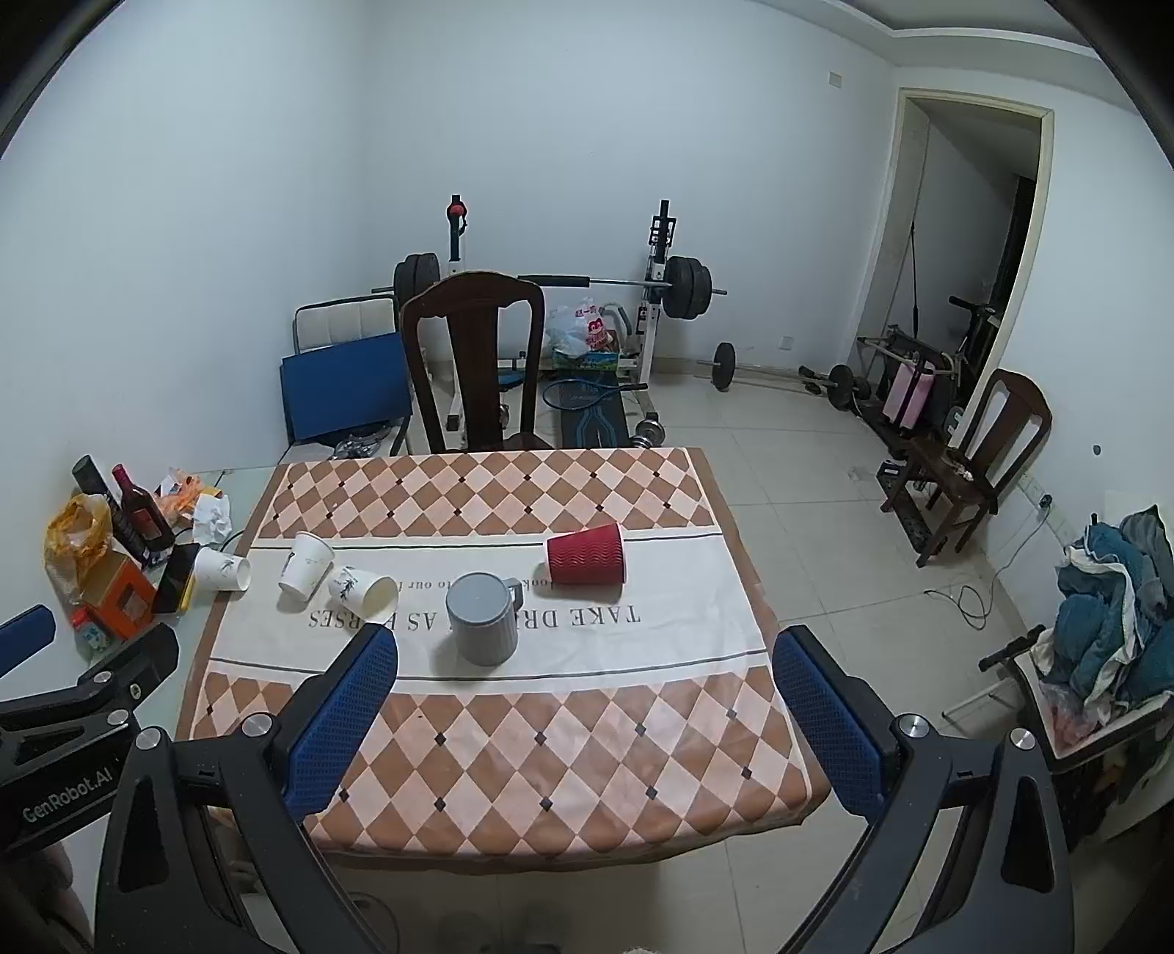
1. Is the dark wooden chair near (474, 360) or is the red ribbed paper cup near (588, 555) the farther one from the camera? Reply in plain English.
Between the red ribbed paper cup near (588, 555) and the dark wooden chair near (474, 360), the one that lies farther from the camera is the dark wooden chair.
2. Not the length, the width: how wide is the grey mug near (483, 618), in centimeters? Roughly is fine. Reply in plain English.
The real width of the grey mug near (483, 618) is roughly 7 cm.
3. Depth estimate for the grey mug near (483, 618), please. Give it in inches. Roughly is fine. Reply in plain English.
The grey mug near (483, 618) lies at roughly 18 in from the camera.
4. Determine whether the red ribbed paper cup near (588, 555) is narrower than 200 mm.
yes
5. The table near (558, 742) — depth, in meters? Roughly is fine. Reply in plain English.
In camera coordinates, the table near (558, 742) has a depth of 0.46 m.
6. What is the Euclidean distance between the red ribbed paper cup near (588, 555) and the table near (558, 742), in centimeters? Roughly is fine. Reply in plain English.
The distance separating the red ribbed paper cup near (588, 555) and the table near (558, 742) is roughly 24 cm.
